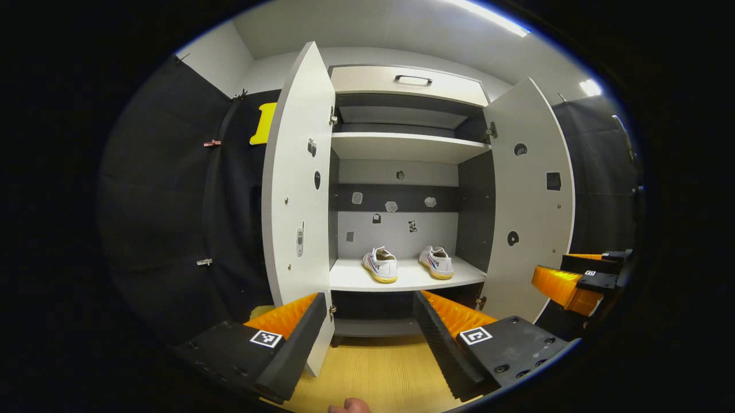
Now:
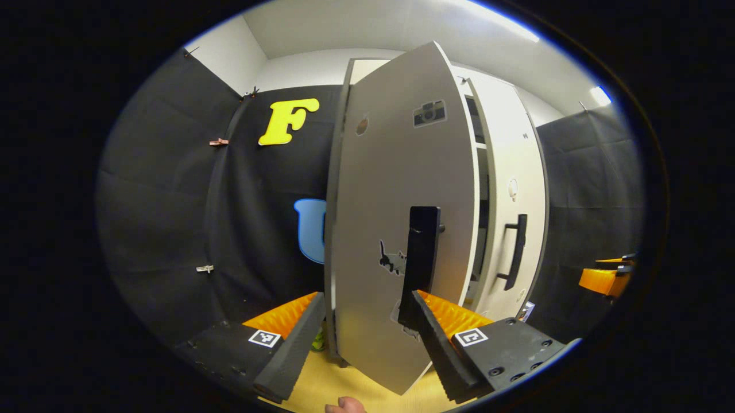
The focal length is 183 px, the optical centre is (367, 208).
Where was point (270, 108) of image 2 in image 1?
[259, 110]
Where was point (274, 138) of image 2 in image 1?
[263, 138]
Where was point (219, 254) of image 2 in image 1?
[217, 248]
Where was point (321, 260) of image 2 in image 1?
hidden
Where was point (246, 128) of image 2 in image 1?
[236, 128]
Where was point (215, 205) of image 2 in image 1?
[211, 203]
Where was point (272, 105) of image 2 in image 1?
[260, 107]
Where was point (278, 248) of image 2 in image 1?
hidden
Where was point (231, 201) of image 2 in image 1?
[226, 198]
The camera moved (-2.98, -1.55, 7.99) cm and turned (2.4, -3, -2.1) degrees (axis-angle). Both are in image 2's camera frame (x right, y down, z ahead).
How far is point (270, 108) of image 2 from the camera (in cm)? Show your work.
In image 1: (259, 110)
Lens distortion: too large to triangulate
Depth by eye ≈ 82.7 cm
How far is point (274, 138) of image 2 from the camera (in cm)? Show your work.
In image 1: (263, 138)
Lens distortion: too large to triangulate
Depth by eye ≈ 81.1 cm
